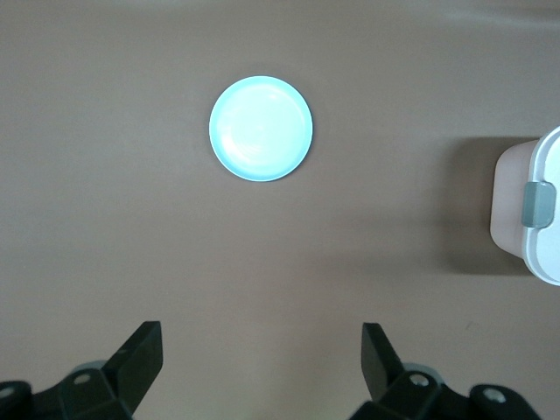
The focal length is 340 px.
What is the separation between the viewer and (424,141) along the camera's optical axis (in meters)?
0.620

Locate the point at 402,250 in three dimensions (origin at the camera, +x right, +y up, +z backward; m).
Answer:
(0.227, -0.070, -0.644)

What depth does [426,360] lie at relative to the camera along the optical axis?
669 mm

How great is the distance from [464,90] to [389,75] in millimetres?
137

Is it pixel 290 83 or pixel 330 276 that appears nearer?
pixel 290 83

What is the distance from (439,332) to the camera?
0.661m

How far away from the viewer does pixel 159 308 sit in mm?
670

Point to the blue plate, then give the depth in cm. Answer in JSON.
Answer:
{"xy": [262, 129], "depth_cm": 61.8}

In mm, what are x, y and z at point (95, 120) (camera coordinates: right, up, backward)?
(-350, 175, -631)

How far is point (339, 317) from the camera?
66.3cm

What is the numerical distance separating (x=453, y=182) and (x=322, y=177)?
0.244 meters

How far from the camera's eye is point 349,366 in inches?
26.55

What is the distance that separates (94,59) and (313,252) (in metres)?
0.542

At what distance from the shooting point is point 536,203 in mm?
473

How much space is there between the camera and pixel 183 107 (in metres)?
0.624

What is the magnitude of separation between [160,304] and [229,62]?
0.481 meters
